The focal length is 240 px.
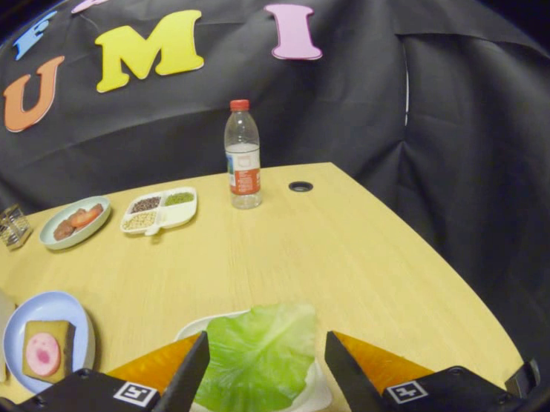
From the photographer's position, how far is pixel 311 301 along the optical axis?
26.4 centimetres

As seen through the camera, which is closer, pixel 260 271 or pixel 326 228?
pixel 260 271

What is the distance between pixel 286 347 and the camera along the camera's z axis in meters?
0.188

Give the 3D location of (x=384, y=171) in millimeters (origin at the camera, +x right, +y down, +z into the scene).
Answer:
(429, -167, 872)

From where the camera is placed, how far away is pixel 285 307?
0.247 metres

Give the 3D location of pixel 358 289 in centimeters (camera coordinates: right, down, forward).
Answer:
(10.9, 12.2, 27.9)

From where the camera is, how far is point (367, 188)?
915 millimetres

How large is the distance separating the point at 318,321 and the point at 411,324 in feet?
0.385

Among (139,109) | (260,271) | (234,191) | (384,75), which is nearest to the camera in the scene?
(260,271)

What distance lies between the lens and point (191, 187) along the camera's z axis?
54.6cm

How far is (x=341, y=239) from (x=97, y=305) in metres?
0.405

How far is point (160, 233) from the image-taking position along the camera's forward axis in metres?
0.408

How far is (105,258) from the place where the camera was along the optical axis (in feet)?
1.119

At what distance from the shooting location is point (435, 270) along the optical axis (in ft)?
0.988

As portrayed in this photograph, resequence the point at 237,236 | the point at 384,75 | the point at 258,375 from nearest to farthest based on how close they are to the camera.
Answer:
the point at 258,375 → the point at 237,236 → the point at 384,75

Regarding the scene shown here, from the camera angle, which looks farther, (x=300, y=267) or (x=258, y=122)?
(x=258, y=122)

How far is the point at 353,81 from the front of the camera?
696mm

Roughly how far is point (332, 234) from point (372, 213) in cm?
12.4

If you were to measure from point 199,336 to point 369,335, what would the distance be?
189mm

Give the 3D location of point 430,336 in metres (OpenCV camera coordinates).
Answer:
(0.185, 0.168, 0.193)

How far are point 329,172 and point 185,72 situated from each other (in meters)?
0.581

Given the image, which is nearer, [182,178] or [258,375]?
[258,375]

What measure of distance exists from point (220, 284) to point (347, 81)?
0.810 meters
